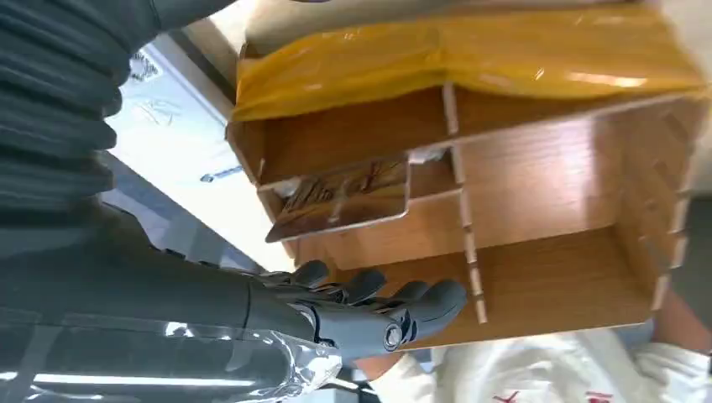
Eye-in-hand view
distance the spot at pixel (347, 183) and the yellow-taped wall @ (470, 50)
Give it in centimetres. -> Approximately 8 cm.
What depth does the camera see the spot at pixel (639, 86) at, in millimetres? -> I'd say 143 mm.
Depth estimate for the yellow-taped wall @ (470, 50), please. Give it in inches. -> It's roughly 6 in from the lens.
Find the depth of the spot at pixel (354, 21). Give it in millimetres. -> Depth: 180 mm.
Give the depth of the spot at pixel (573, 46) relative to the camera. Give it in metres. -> About 0.15 m.
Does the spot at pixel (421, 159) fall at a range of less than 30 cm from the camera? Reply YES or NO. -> YES.
